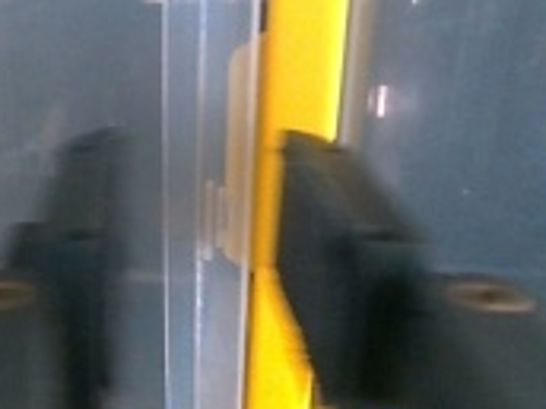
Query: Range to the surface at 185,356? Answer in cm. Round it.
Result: 11 cm
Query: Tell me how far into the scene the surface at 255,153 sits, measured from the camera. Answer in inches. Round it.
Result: 4 in
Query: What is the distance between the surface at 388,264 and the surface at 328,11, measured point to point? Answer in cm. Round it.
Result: 5 cm
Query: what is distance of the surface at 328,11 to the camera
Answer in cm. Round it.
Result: 11 cm
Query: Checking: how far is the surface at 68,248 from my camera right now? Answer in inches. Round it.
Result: 3 in
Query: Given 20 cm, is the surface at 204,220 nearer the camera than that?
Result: Yes
